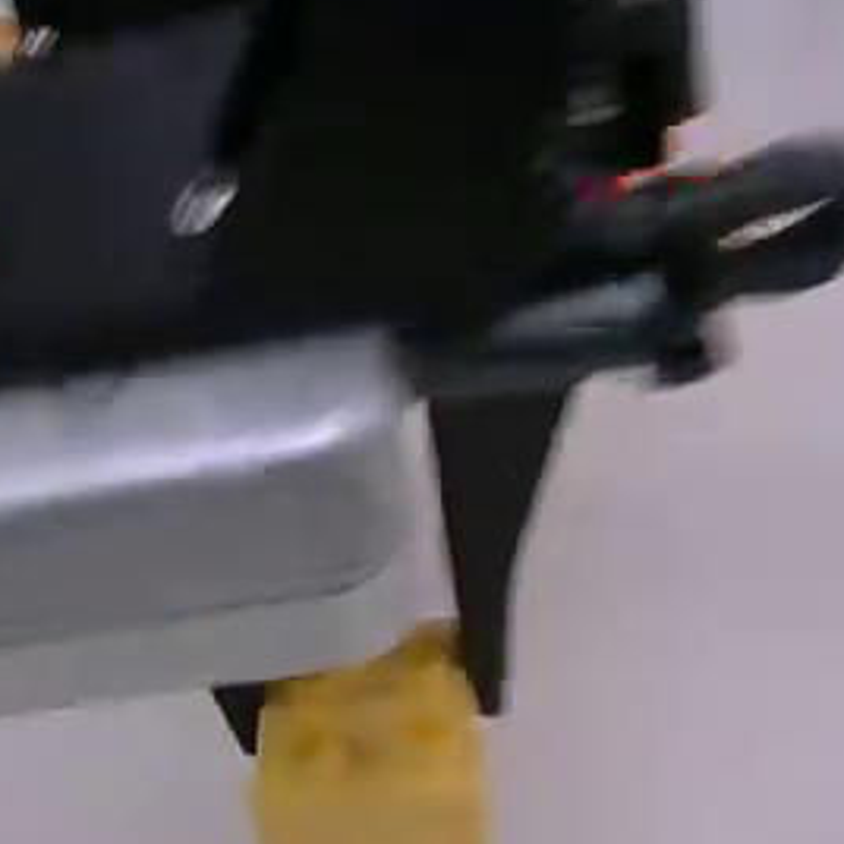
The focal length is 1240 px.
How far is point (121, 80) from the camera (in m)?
0.10
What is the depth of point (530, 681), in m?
0.38
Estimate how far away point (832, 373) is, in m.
0.48
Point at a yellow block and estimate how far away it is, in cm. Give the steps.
Pixel: (366, 788)
Opposite edges: (255, 776), (483, 748)
Apparent size = √((483 - 255)² + (776 - 748)²) = 230 px
Physical size ≈ 3.3 cm
Distance = focal length × physical size / apparent size = 1240 × 3.3 / 230 = 17.8 cm
